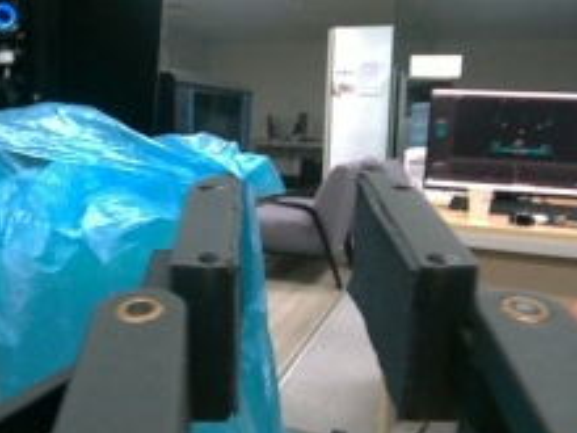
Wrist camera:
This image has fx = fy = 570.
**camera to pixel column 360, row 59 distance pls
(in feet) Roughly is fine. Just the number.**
17

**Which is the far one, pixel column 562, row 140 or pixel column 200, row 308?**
pixel column 562, row 140

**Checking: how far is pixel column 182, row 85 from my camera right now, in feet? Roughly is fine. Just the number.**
5

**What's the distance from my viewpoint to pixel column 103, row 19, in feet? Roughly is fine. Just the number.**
5

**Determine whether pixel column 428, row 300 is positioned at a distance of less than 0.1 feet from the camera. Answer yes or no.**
no

